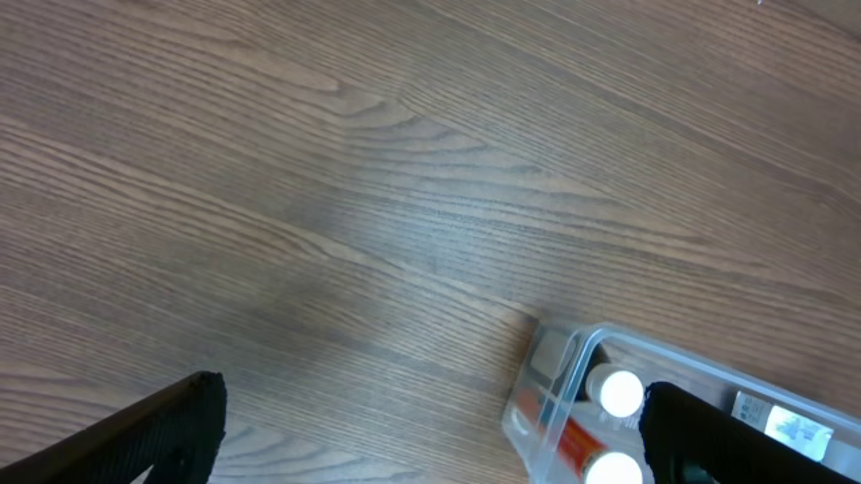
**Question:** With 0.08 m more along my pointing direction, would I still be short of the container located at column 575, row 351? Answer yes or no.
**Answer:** Yes.

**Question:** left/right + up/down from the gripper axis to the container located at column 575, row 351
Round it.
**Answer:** Right by 0.10 m, then down by 0.13 m.

